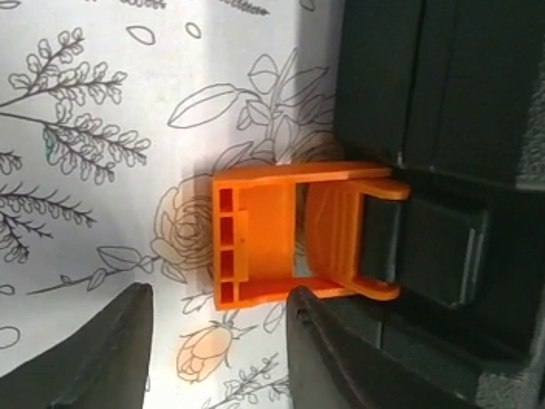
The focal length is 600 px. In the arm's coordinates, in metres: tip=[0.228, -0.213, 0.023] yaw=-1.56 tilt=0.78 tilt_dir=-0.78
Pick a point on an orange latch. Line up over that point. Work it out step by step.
Orange latch: pixel (253, 197)
Going straight down, the gripper lands at: (186, 275)
Error right in the picture ≈ 0.016 m
Error up in the picture ≈ 0.021 m
Picture right, in the arm's axes = (cos(yaw), sin(yaw)) = (cos(-1.56), sin(-1.56)) = (0.011, -1.000)
Picture up, in the arm's axes = (-sin(yaw), cos(yaw)) = (1.000, 0.011)
Move = error right × picture right + error up × picture up = 0.016 × (0.011, -1.000) + 0.021 × (1.000, 0.011) = (0.021, -0.016) m
Target = tip + move = (0.228, -0.213) + (0.021, -0.016) = (0.249, -0.229) m
Distance to move = √(0.021² + (-0.016)²) = 0.026 m
Lined up before the move (within 0.02 m)? 0.026 ≥ 0.02, so no
